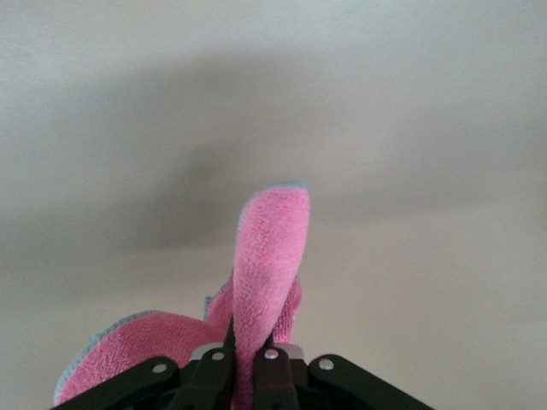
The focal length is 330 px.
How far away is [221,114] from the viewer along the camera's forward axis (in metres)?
0.311

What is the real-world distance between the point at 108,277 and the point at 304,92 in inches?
12.53

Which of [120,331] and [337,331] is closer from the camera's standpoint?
[120,331]

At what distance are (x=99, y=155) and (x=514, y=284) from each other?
0.496m

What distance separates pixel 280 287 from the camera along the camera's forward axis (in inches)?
5.51

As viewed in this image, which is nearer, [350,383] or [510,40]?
[350,383]

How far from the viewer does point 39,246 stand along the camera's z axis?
38.4 cm

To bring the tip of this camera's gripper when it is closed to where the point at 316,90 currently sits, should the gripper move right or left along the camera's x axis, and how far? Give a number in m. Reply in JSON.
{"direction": "right", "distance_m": 0.048}

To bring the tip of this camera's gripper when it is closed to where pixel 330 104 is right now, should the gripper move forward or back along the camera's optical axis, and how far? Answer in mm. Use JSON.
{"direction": "forward", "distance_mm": 142}

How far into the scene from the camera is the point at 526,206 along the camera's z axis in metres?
0.349

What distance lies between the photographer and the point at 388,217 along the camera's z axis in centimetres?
35.9

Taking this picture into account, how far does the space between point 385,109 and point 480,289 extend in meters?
0.262

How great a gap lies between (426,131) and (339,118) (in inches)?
3.36

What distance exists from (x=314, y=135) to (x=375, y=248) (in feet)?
0.502

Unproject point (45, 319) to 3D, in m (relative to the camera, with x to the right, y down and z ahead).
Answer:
(-0.308, 0.151, 0.439)

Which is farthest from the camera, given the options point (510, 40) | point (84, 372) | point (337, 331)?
point (337, 331)

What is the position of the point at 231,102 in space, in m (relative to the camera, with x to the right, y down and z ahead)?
(-0.041, -0.096, 0.306)

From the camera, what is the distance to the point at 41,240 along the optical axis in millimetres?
380

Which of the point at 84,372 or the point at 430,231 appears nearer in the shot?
the point at 84,372

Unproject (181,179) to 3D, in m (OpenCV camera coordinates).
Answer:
(-0.098, -0.028, 0.344)

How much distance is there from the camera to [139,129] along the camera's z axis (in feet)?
1.049

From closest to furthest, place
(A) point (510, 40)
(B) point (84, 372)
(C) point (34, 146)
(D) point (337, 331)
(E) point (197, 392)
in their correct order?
(E) point (197, 392) → (B) point (84, 372) → (A) point (510, 40) → (C) point (34, 146) → (D) point (337, 331)

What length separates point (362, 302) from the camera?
417 millimetres

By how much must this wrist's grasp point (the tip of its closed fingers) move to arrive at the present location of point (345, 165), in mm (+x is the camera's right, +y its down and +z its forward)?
(81, -101, 169)

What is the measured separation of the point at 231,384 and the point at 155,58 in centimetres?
27.7

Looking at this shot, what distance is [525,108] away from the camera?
303 mm

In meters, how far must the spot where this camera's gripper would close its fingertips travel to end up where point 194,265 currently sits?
0.246
